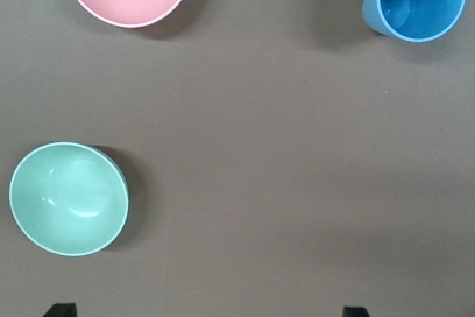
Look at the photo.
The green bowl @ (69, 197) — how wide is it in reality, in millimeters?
I'd say 133 mm.
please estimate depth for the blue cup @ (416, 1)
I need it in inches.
The blue cup @ (416, 1) sits about 19.6 in away.
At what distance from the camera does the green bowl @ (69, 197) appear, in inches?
22.0 in, roughly.
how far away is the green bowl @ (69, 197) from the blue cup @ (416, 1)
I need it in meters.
Just about 0.469 m.
